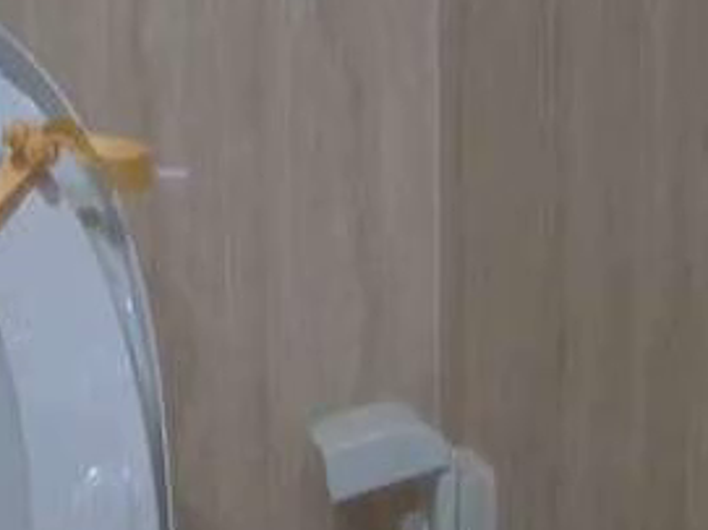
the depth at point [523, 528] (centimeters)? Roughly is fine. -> 74 cm
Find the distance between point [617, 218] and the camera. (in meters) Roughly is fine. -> 0.60 m
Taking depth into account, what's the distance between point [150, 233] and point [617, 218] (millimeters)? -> 467 mm
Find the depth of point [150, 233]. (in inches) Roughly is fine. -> 34 in
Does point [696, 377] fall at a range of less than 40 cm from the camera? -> no
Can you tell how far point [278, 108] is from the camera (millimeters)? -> 901 mm
